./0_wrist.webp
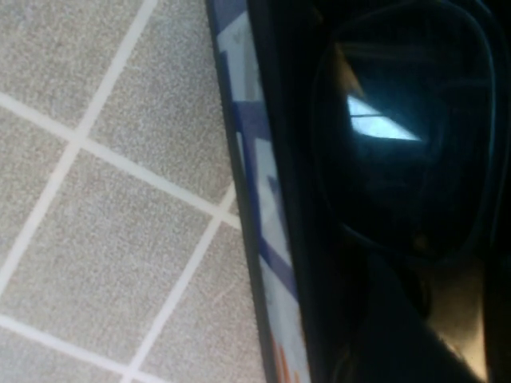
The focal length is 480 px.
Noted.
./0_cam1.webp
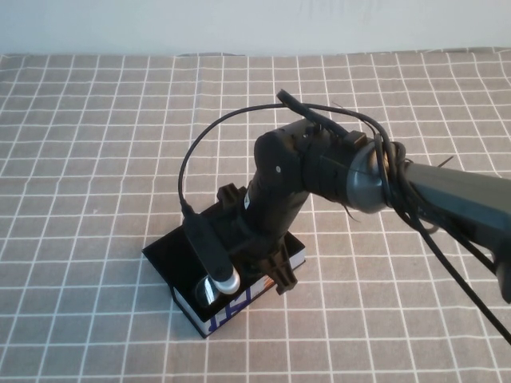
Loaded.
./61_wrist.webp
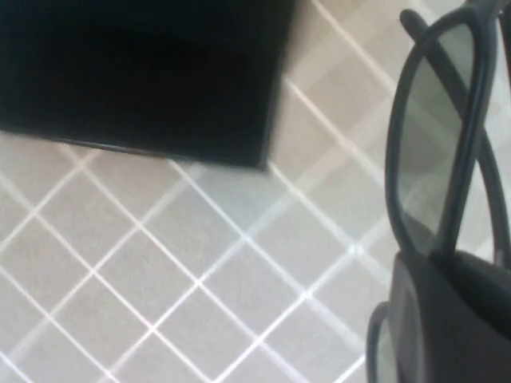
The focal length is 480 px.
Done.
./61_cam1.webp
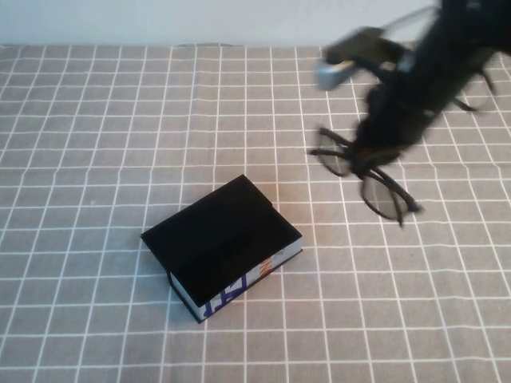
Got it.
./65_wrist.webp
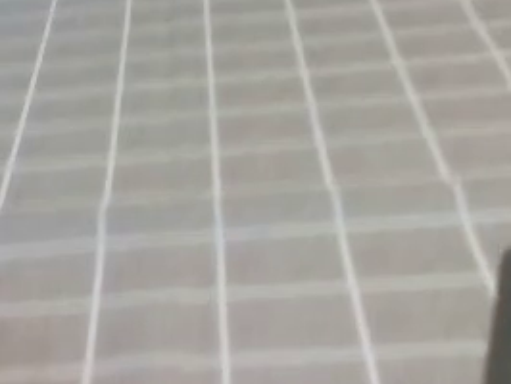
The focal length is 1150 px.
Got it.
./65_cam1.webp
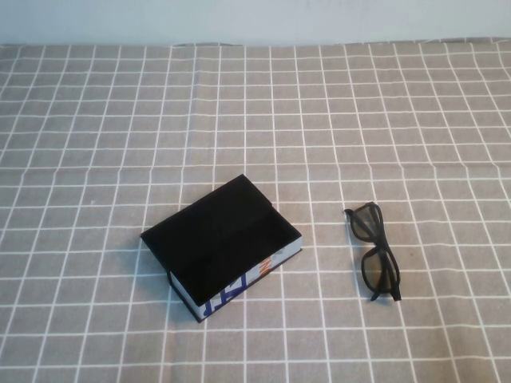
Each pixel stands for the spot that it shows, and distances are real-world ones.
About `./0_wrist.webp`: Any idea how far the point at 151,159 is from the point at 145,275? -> 2.9cm.
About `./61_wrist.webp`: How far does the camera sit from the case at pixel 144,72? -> 24.5cm.
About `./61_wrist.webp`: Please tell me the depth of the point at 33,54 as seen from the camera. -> 25.2cm.
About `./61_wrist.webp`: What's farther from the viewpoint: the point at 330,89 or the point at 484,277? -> The point at 330,89.
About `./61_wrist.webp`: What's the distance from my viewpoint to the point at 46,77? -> 25.1cm.
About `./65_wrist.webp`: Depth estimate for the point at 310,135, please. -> 53.1cm.
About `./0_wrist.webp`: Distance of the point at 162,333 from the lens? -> 12.6cm.
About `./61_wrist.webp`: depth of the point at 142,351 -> 27.8cm.
